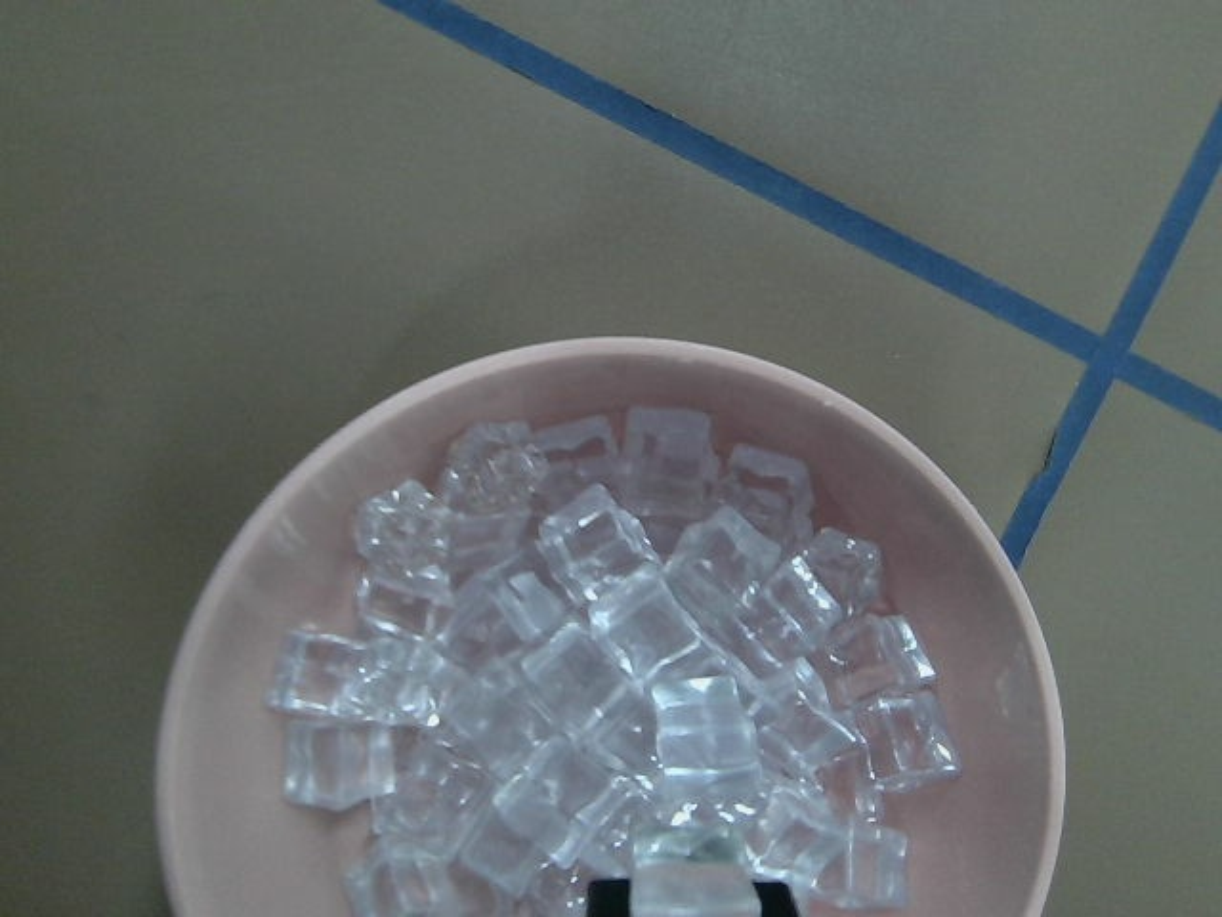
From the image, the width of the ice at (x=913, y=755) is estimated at 2.2 centimetres.
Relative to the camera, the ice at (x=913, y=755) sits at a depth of 24.0 centimetres.
